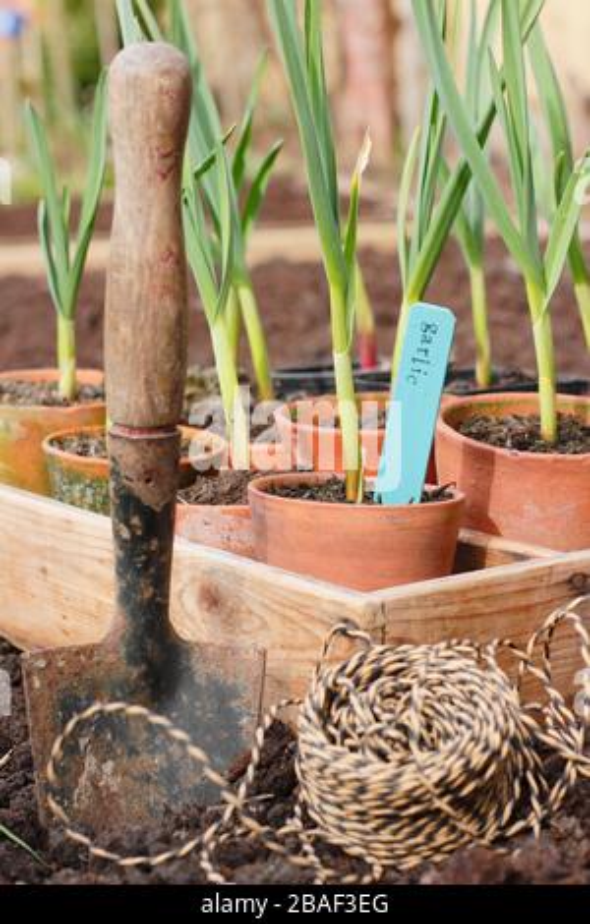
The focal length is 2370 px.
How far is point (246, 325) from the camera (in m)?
1.126
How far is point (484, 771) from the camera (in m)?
0.801
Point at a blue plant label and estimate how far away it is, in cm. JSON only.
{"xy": [415, 405], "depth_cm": 94.5}
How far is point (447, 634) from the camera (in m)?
0.889
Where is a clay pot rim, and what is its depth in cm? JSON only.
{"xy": [347, 508], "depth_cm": 91.2}
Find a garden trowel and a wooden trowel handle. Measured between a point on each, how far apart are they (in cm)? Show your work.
Garden trowel: pixel (142, 510), depth ≈ 85.7 cm
Wooden trowel handle: pixel (146, 236), depth ≈ 81.8 cm
Offset across the image ≈ 9.5 cm
Depth offset = 85.7 − 81.8 = 3.9 cm
Total distance = √(offset across the image² + depth offset²) = √(9.5² + 3.9²) = 10.3 cm
